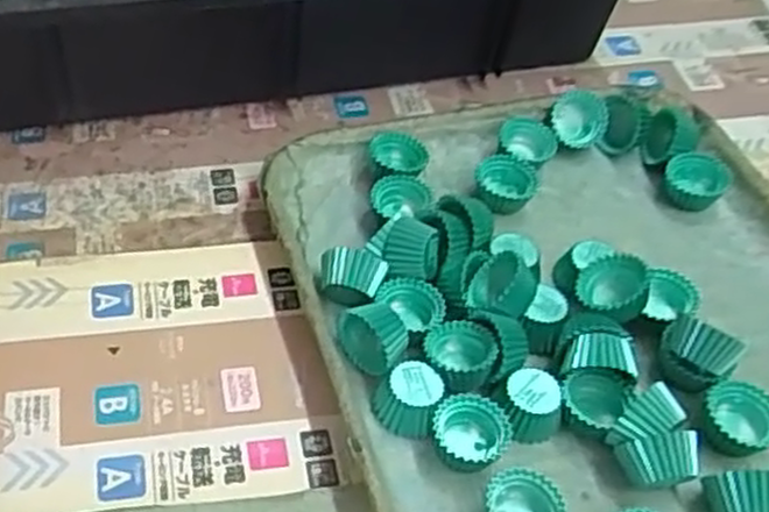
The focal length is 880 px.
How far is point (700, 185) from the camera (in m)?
0.462
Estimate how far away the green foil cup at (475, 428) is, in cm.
37.1
